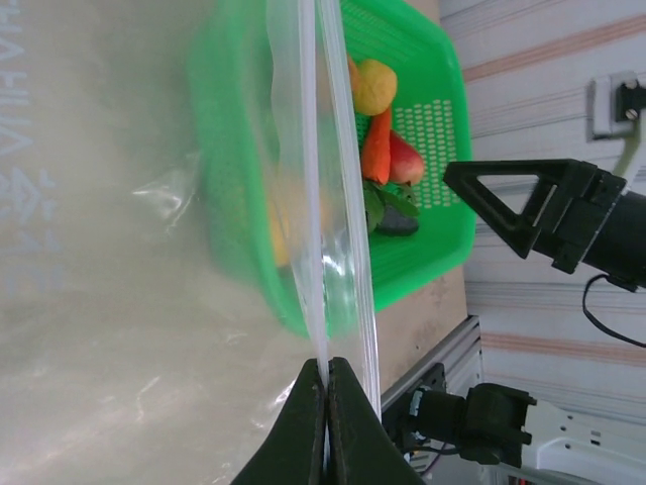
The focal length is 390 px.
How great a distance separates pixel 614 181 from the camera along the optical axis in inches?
9.23

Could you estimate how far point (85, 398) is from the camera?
9.14 inches

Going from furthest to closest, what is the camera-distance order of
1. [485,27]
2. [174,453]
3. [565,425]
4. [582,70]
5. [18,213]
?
1. [485,27]
2. [582,70]
3. [565,425]
4. [174,453]
5. [18,213]

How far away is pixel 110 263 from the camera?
0.247 m

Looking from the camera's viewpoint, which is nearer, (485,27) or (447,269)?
(447,269)

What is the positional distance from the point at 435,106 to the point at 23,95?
43.1 centimetres

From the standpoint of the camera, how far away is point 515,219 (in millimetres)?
278

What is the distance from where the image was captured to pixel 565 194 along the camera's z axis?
9.65 inches

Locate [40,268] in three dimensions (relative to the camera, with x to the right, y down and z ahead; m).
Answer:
(-0.155, 0.016, 0.217)

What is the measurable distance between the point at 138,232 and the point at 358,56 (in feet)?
0.977

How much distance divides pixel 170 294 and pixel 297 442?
0.788 ft

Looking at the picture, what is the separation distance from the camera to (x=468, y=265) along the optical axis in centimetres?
79.6

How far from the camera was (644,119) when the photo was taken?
240 mm

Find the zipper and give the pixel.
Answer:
(351,182)

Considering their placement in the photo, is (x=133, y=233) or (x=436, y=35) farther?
(x=436, y=35)

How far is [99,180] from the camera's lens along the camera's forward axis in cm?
24.3

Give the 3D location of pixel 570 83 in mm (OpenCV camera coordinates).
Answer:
(421, -261, 650)

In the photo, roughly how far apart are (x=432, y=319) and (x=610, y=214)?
40.1cm
